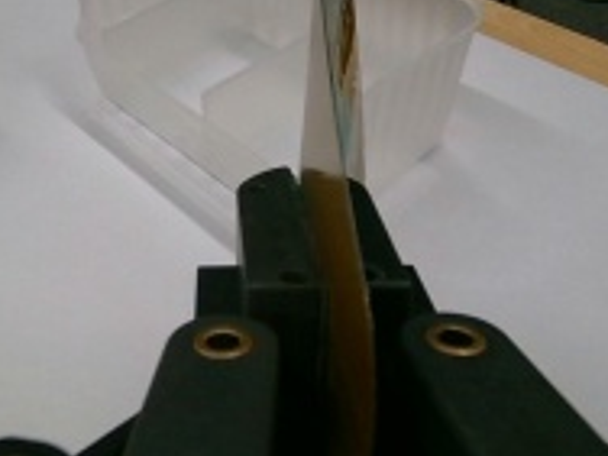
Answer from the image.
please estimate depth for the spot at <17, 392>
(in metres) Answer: About 0.325 metres.
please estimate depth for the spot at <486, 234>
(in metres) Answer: About 0.393 metres.
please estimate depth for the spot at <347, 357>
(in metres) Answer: About 0.076 metres.
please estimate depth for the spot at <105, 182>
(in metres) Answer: About 0.420 metres.
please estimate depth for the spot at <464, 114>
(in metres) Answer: About 0.459 metres.
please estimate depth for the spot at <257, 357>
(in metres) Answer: About 0.069 metres.
